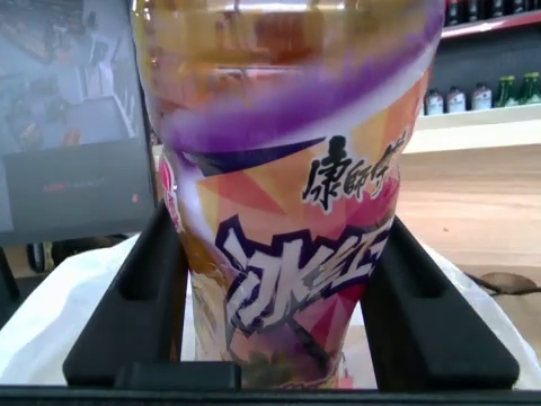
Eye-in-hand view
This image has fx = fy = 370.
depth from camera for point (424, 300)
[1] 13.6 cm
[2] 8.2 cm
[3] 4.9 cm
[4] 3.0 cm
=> [2] 8.2 cm
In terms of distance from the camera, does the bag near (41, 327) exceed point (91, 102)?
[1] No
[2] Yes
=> [1] No
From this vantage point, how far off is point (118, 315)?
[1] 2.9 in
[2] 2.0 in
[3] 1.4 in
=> [1] 2.9 in
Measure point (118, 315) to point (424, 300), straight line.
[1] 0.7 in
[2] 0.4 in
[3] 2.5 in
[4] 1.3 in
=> [3] 2.5 in
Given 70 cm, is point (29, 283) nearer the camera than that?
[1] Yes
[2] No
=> [1] Yes
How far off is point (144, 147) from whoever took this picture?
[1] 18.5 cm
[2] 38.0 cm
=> [2] 38.0 cm
